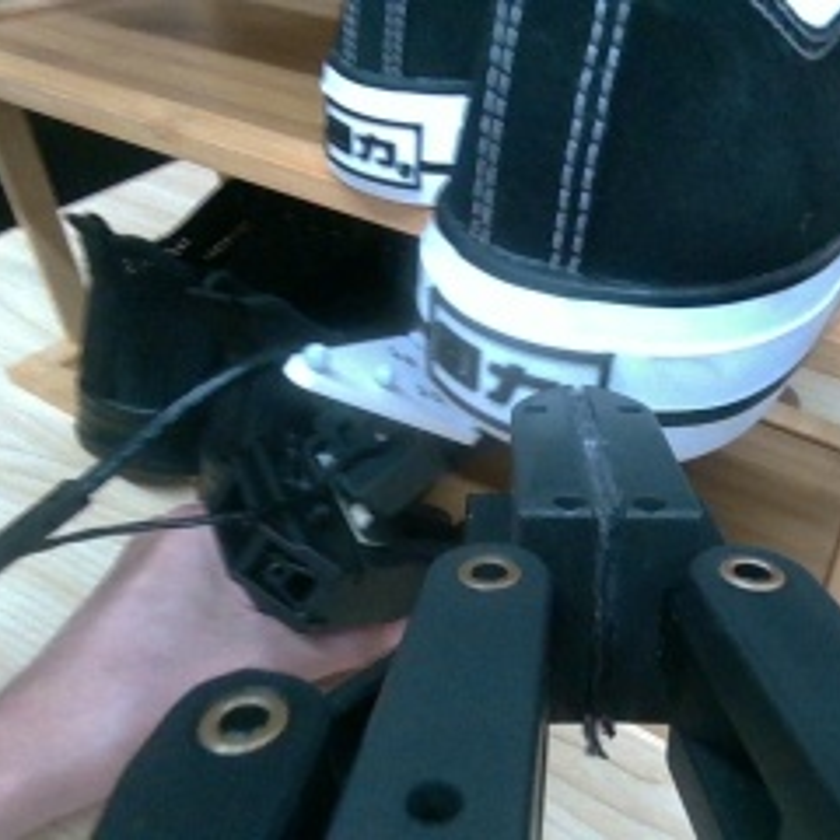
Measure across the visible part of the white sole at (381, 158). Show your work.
True size ≈ 2.8 cm
Edges: (374, 193), (394, 94)
Size in pixels = √((394 − 374)² + (193 − 94)²) = 101 px
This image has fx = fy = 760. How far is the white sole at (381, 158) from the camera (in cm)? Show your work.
Depth = focal length × true size ÷ size in pixels = 760 × 2.8 ÷ 101 = 21.1 cm
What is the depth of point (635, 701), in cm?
8.4
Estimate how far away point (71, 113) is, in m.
0.277
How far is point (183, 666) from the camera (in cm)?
24.3
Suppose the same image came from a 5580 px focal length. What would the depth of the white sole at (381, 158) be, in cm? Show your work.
Depth = focal length × true size ÷ size in pixels = 5580 × 2.8 ÷ 101 = 154.7 cm
